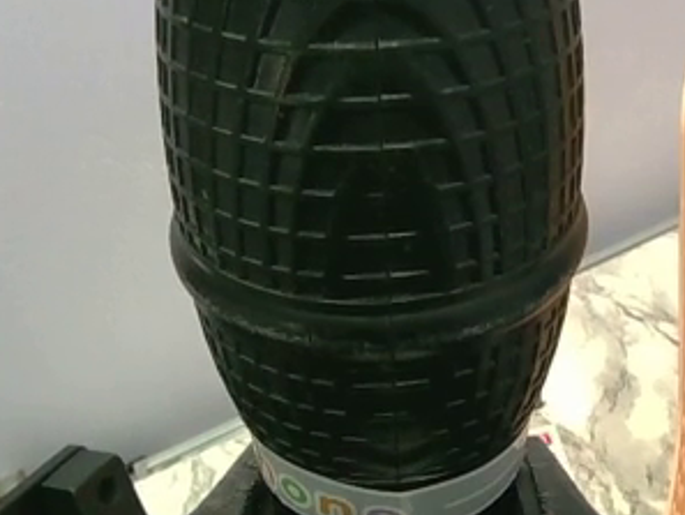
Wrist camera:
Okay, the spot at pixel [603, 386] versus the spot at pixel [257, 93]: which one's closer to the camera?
The spot at pixel [257, 93] sits closer.
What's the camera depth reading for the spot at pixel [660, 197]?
Maybe 81.5 cm.
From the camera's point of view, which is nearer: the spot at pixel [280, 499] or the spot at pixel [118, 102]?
The spot at pixel [280, 499].
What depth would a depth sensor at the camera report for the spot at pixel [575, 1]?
Close to 8.8 cm.
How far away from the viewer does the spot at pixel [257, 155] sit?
8.5 cm from the camera.
